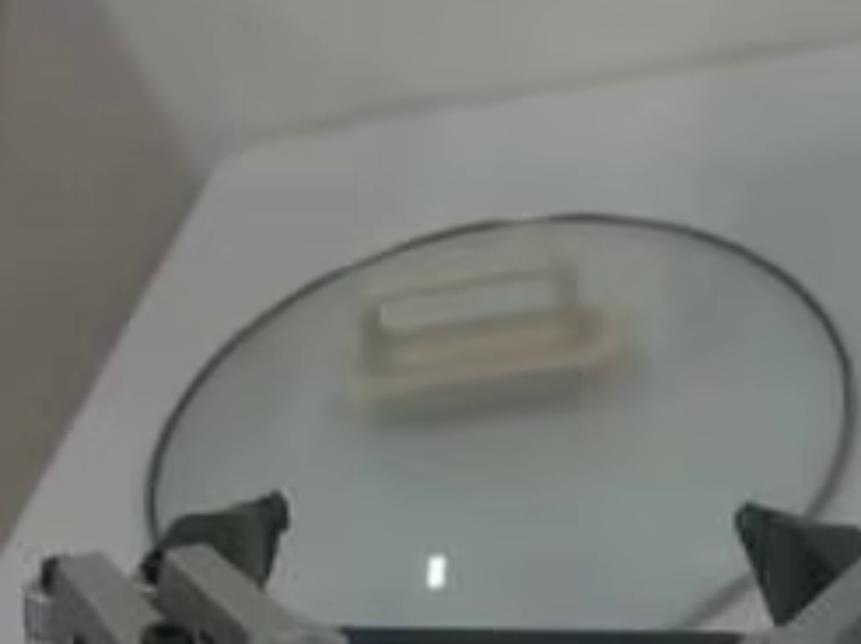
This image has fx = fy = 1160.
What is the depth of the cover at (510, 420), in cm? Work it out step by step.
Real span ≈ 28.5 cm
Edge pixels: (170, 415), (849, 425)
Apparent span = √((849 - 170)² + (425 - 415)²) = 679 px
Distance from the camera = focal length · real span / apparent span = 1160 · 28.5 / 679 = 48.7 cm
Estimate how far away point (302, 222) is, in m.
0.645
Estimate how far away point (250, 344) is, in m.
0.545
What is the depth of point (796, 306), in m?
0.480
